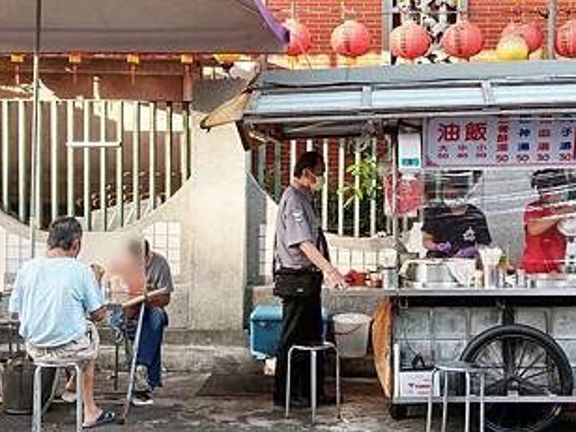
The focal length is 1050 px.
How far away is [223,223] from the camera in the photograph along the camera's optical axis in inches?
378

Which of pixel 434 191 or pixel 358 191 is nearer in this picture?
pixel 434 191

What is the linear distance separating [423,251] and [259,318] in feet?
6.57

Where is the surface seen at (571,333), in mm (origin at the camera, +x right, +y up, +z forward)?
(1872, -780, 6866)

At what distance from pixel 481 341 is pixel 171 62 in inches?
193

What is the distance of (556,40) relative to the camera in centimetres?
976

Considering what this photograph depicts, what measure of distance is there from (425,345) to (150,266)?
2.25 meters

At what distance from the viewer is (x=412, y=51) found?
956 centimetres

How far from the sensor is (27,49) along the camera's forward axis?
9.35 m

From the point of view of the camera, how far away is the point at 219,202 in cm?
961

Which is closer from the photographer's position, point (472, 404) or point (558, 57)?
point (472, 404)

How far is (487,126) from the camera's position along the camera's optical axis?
701 cm

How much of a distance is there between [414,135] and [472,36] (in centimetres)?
287

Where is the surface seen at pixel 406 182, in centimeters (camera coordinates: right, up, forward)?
(82, 23, 720)

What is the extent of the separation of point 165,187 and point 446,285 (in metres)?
4.20

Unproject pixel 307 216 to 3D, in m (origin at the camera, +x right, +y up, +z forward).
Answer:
(0.14, 0.00, 7.62)

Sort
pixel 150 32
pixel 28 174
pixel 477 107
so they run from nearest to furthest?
pixel 477 107 → pixel 150 32 → pixel 28 174

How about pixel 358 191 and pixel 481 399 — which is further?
pixel 358 191

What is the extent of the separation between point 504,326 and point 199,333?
141 inches

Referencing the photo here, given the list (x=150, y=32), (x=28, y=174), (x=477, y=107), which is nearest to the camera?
(x=477, y=107)

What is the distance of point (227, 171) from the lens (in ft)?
31.5

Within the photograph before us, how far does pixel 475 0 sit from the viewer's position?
1281 centimetres

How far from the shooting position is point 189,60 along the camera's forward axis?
1009 cm
